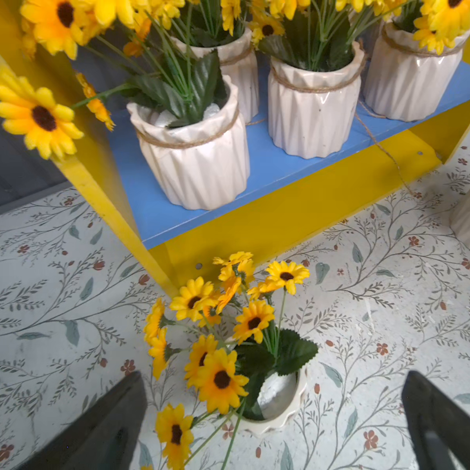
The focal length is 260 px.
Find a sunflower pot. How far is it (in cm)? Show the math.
Position in the image: (313, 100)
Edges: (269, 99), (357, 100)
Span in the image = sqrt((357 - 269)^2 + (100 - 99)^2) = 88 px
Real span: about 8.4 cm
Depth = focal length * real span / span in the image = 260 * 8.4 / 88 = 24.8 cm
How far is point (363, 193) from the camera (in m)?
0.43
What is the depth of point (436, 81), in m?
0.28
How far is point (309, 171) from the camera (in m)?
0.28
